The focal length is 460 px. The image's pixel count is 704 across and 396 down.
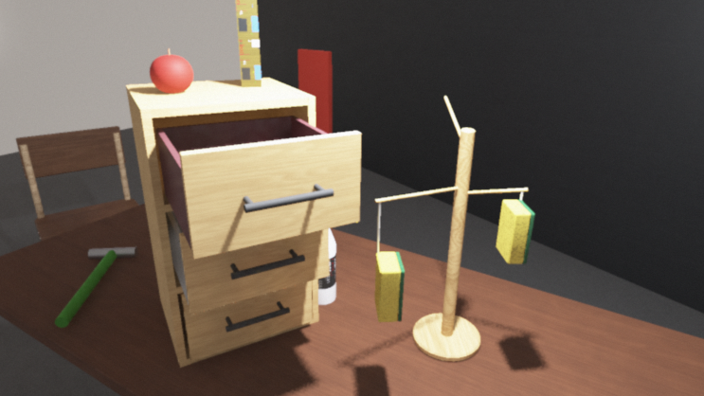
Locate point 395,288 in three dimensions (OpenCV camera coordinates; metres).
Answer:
(0.067, 0.139, 0.712)

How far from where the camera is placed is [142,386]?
82.8 cm

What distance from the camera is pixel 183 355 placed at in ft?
2.83

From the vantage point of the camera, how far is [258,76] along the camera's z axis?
88.2cm

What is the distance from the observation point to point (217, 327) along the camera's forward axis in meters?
0.86

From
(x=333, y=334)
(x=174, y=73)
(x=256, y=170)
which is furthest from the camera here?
(x=333, y=334)

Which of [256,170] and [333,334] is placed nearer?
[256,170]

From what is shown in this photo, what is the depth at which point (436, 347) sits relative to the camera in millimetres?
895

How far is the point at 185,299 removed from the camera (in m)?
0.81

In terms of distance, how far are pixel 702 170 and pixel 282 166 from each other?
2.43m

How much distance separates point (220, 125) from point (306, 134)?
0.477ft

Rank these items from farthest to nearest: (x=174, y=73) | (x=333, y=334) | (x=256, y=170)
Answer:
(x=333, y=334) > (x=174, y=73) > (x=256, y=170)

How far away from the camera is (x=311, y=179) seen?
2.076 ft

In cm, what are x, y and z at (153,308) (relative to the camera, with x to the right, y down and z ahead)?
(-43.1, 23.9, 103.2)

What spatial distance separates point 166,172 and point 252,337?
371mm

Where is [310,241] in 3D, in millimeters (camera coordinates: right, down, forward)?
(-71, 73, 797)

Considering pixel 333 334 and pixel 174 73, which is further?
pixel 333 334

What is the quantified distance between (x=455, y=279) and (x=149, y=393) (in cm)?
57.1

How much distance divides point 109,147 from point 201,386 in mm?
1904

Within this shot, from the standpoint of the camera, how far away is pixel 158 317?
1002 mm

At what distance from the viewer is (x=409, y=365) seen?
87.1 centimetres

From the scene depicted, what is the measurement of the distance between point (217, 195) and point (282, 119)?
0.984 ft
